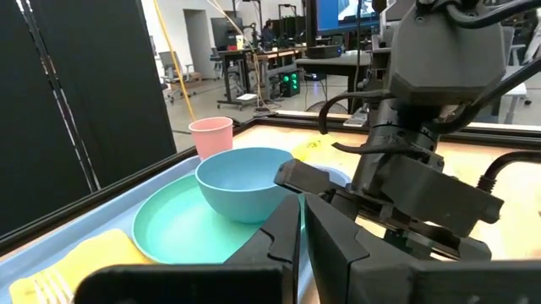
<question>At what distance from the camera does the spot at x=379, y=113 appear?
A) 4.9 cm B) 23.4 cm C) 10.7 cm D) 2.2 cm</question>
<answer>B</answer>
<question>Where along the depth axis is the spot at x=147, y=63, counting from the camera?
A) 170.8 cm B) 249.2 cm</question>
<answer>B</answer>
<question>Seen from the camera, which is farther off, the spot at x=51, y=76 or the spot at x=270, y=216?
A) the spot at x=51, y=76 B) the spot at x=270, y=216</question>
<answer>A</answer>
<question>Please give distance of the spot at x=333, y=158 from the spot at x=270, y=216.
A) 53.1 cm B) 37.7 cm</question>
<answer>A</answer>
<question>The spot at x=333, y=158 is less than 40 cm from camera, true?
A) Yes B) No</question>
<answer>B</answer>
